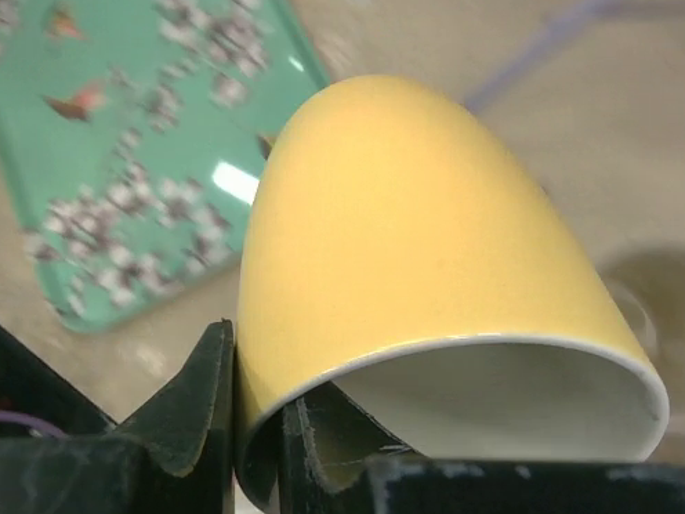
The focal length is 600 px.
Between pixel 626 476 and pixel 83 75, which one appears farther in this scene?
pixel 83 75

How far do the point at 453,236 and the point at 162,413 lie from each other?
0.182 ft

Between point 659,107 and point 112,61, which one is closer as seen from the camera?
point 659,107

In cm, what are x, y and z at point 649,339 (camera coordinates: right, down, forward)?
(19.2, 5.2, 40.5)

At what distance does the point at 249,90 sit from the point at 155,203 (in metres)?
0.13

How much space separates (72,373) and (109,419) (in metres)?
0.06

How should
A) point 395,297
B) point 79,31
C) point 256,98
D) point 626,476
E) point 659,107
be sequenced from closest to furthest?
point 626,476
point 395,297
point 659,107
point 256,98
point 79,31

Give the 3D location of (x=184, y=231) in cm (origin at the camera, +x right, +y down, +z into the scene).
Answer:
(-13.6, -2.2, 50.0)

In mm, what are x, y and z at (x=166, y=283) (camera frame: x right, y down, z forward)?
(-151, 23, 497)

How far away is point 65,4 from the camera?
0.55 m

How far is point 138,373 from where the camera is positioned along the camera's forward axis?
0.50m

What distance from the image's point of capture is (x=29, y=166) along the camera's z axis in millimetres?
537

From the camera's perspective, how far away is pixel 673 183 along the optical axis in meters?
0.45

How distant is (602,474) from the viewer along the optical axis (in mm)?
38

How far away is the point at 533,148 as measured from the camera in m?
0.47

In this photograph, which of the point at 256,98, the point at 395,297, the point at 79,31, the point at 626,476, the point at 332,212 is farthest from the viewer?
the point at 79,31

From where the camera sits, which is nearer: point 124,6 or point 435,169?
point 435,169

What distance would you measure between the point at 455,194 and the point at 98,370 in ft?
1.53

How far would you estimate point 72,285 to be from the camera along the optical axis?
512 mm

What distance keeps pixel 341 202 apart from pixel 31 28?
57.5 cm

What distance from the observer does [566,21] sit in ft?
1.55

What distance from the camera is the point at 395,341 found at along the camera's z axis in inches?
3.58

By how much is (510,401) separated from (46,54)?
563 mm
